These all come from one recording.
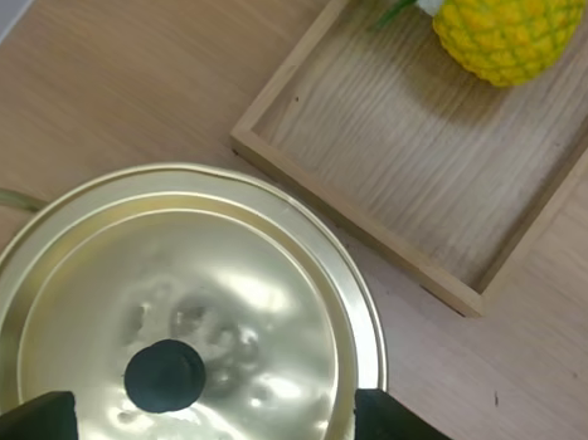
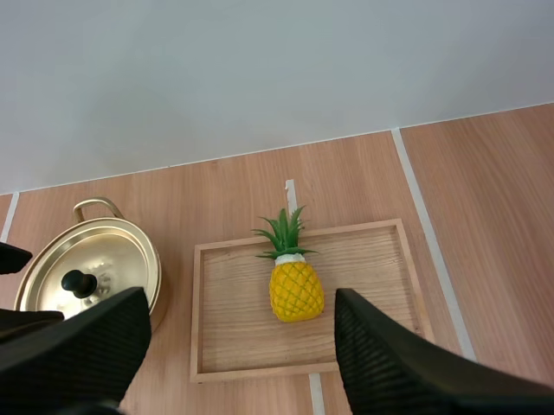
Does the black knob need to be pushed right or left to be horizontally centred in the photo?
right
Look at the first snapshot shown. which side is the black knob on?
left
